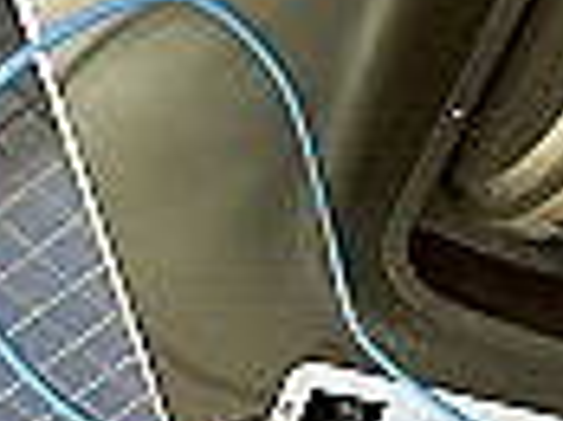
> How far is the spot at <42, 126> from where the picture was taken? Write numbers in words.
Fifty-six centimetres
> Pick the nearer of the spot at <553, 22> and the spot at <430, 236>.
The spot at <553, 22>
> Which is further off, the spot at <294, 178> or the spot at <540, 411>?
The spot at <540, 411>
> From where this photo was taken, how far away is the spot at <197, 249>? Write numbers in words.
Twenty-five centimetres
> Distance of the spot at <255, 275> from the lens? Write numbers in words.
Twenty-six centimetres
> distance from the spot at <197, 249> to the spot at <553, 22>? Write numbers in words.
Sixteen centimetres
